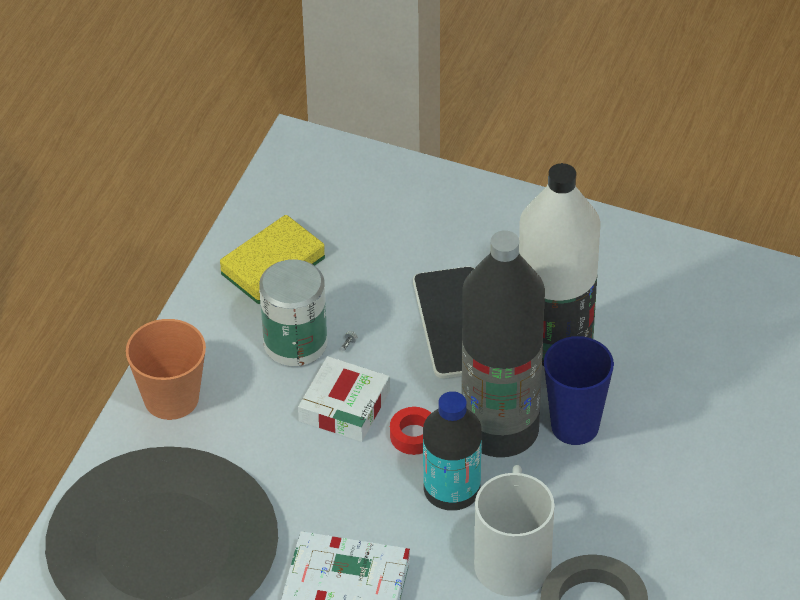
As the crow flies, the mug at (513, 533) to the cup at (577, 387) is 0.20 meters.
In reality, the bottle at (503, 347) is 0.09 meters wide.
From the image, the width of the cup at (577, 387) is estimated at 0.07 meters.
